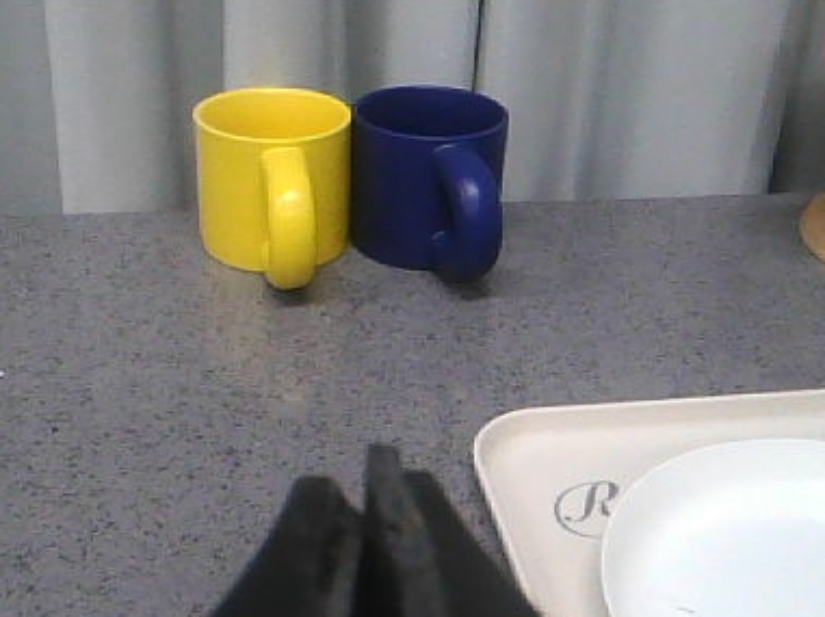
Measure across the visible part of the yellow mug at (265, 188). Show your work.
Real size ~ 8.3 cm
Edge pixels: (200, 188), (347, 188)
Size in pixels = 347 - 200 = 147 px
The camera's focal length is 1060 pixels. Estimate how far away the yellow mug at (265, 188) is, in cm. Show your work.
Distance = focal length * real size / size in pixels = 1060 * 8.3 / 147 = 59.9 cm
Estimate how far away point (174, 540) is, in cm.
40.7
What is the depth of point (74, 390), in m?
0.49
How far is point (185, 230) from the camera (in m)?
0.65
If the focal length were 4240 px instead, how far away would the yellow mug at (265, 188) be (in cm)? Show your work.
Distance = focal length * real size / size in pixels = 4240 * 8.3 / 147 = 239.4 cm
